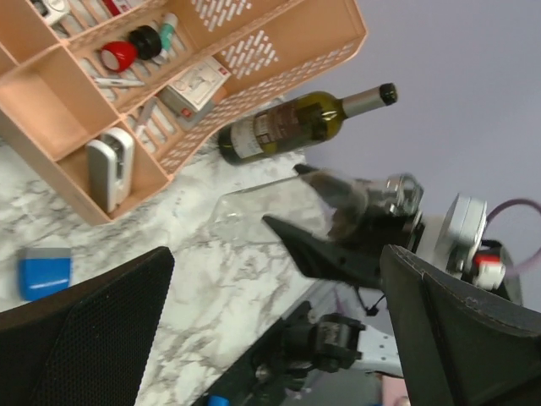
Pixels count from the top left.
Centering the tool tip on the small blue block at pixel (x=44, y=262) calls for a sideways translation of 23.4 cm to the left.
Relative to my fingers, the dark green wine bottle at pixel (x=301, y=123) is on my right.
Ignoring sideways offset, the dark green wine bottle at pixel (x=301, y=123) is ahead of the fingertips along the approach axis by 34.5 cm.
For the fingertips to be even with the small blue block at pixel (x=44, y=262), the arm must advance 10.5 cm.
